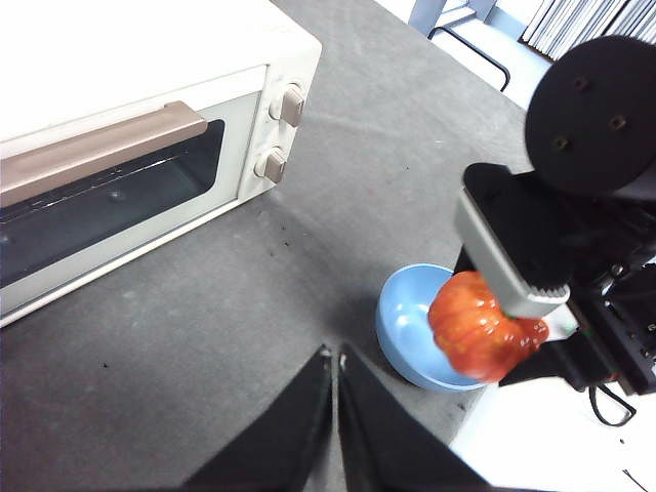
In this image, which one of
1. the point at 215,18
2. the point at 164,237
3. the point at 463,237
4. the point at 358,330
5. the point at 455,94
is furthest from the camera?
the point at 455,94

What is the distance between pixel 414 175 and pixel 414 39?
16.71 inches

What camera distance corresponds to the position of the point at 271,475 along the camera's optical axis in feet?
0.220

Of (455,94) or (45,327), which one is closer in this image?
(45,327)

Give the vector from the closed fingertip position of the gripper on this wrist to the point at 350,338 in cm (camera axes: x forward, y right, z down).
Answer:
(34.5, 1.5, 6.8)

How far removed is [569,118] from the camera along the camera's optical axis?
0.186m

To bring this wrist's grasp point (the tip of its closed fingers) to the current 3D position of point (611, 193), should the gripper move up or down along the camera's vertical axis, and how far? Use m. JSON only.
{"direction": "up", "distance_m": 0.047}

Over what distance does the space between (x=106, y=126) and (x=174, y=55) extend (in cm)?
7.7

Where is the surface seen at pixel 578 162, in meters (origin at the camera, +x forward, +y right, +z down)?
(0.185, 0.096, -0.033)

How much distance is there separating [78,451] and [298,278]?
24.7 cm

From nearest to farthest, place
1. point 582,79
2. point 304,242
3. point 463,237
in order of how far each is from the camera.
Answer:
1. point 582,79
2. point 463,237
3. point 304,242

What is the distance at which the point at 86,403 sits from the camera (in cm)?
36.4

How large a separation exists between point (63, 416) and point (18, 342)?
0.240 ft

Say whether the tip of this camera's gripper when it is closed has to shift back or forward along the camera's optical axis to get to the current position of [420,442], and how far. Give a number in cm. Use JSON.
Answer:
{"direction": "back", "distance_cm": 5.8}

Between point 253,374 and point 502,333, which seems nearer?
point 502,333

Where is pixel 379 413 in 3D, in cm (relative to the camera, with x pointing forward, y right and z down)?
(8.3, 0.8, 3.0)

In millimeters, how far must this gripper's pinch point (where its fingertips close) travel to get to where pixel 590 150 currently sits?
127

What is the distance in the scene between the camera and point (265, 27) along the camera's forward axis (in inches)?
15.27

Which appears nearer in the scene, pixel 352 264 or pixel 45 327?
pixel 45 327

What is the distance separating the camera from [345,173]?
0.634m

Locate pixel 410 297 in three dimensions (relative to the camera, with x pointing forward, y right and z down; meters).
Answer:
(0.509, 0.082, 0.056)

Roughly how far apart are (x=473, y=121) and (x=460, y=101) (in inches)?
2.13

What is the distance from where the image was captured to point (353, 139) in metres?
0.685

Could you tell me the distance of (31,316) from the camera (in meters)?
0.389

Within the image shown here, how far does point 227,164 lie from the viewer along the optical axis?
1.442 feet

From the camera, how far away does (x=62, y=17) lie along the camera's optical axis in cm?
31.3

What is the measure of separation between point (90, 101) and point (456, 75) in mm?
789
